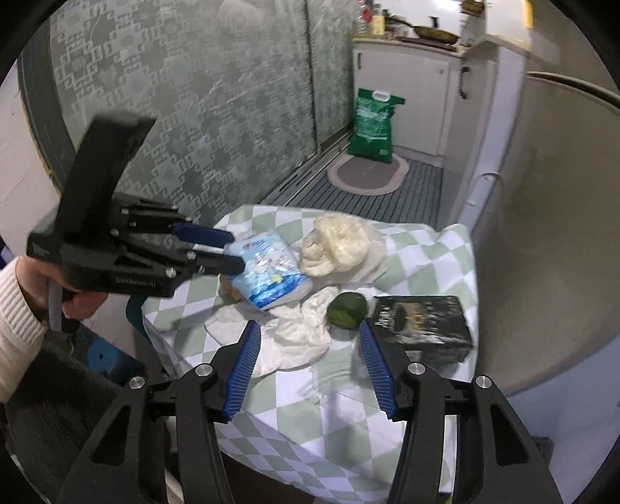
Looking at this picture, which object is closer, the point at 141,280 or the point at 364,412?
the point at 141,280

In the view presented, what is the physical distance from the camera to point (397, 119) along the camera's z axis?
1125 mm

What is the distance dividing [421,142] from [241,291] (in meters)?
1.400

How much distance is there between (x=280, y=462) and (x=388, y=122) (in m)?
1.413

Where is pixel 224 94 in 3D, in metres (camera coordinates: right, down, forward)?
(-0.225, -0.442, 0.488)

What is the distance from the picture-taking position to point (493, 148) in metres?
0.344

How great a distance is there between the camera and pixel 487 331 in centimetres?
27.1

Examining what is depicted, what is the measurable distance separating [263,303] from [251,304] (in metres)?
0.025

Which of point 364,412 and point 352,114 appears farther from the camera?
point 352,114

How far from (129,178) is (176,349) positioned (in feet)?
1.366

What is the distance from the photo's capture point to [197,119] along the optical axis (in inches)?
18.04

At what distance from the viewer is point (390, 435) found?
0.117 metres

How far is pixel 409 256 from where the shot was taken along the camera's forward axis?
0.682 ft

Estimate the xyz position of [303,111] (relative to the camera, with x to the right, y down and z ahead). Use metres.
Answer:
(-0.023, -0.608, 0.834)

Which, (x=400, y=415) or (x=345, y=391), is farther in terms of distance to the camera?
(x=345, y=391)

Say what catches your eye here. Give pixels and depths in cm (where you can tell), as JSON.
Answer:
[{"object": "tissue", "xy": [298, 333], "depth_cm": 16.4}, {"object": "cream knitted sleeve", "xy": [16, 318]}]

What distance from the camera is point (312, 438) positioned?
0.120 metres

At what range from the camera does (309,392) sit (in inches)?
5.69
